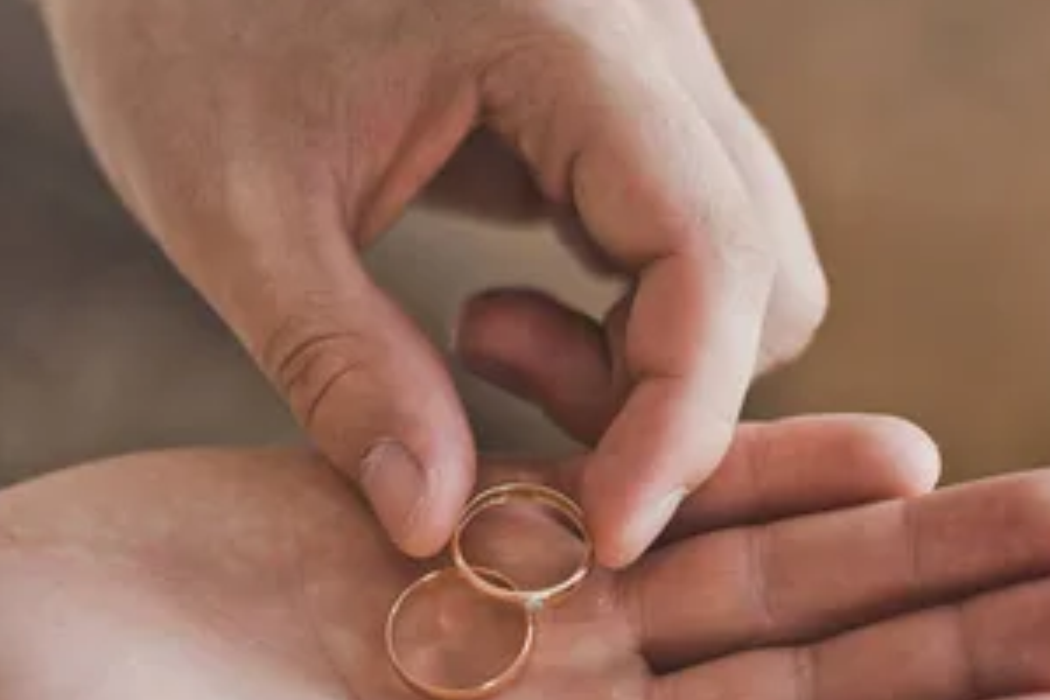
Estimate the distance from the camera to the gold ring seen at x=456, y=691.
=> about 44.4 cm
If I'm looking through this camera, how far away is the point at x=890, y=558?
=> about 44.5 cm
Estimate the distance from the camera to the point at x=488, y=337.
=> about 48.6 cm
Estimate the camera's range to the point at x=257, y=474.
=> about 47.2 cm
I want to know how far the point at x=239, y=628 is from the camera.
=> about 45.0 cm
